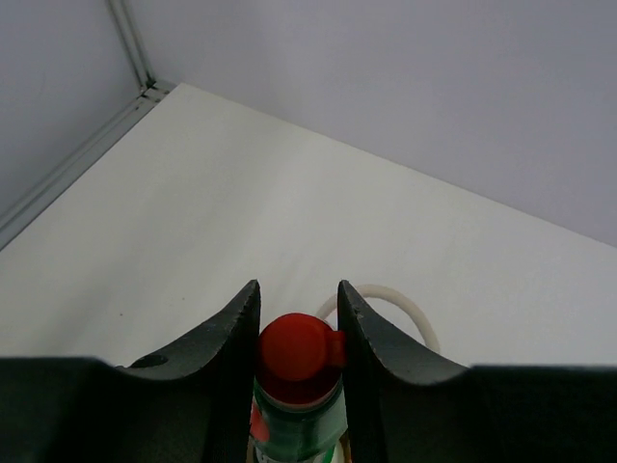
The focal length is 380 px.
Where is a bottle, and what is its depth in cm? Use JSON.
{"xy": [299, 419], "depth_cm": 12.4}
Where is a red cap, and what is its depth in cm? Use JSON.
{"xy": [301, 362], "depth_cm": 11.0}
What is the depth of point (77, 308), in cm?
50.6
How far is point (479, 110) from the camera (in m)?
0.531
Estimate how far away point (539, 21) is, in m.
0.420
